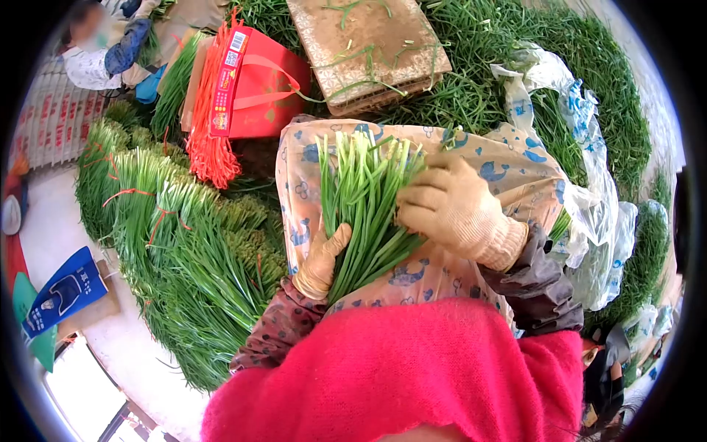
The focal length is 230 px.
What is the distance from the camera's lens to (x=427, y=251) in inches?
11.44

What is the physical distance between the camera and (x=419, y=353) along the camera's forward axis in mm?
183

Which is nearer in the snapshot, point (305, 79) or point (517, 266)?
point (517, 266)

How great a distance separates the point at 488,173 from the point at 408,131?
0.568 feet

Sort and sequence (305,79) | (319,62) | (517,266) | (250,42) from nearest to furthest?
(517,266) < (250,42) < (319,62) < (305,79)

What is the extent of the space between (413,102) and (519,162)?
1.243ft

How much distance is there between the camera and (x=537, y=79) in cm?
36.4

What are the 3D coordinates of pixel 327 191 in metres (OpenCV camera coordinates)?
(-0.028, -0.044, 0.315)

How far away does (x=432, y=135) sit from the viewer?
39.0 centimetres

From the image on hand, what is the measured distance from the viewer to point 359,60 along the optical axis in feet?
1.447

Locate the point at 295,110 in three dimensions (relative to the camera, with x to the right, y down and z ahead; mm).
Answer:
(-177, -386, 687)

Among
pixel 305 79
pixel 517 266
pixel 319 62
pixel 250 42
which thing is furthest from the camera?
pixel 305 79

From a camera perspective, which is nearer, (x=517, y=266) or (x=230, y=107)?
(x=517, y=266)

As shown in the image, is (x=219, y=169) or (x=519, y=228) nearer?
(x=519, y=228)

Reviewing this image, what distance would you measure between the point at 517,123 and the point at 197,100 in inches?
32.70

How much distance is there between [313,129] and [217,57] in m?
0.345

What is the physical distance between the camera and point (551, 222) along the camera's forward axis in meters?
0.296

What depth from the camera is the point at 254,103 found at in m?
0.440

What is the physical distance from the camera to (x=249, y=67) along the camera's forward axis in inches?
15.29

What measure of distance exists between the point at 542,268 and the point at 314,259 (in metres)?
0.302

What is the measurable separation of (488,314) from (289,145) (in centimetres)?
37.7

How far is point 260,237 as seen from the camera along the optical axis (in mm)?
604

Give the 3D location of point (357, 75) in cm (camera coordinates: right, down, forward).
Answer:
(2.5, -35.0, 45.4)
